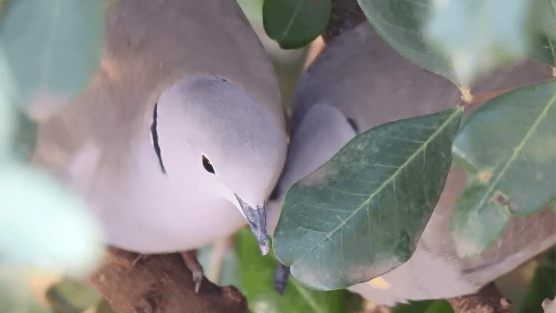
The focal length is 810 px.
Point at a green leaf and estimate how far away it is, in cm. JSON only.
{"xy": [367, 202], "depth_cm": 19.8}
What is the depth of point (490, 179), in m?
0.177
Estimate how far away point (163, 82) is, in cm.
24.2
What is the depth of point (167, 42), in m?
0.246
